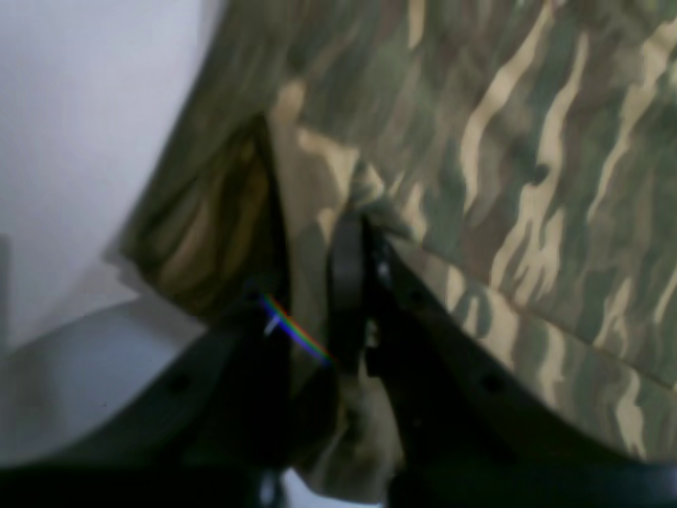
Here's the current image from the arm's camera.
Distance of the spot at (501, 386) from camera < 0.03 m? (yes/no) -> No
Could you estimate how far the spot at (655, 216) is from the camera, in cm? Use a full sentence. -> Seen from the camera, the spot at (655, 216) lies at a depth of 18.9 cm.
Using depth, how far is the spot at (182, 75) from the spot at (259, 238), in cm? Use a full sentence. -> The vector from the spot at (182, 75) to the spot at (259, 238) has a length of 4.8 cm.
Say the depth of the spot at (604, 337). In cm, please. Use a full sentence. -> The depth of the spot at (604, 337) is 18.2 cm.
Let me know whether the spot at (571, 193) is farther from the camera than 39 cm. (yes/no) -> No
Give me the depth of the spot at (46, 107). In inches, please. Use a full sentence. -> In this image, the depth of the spot at (46, 107) is roughly 3.5 in.
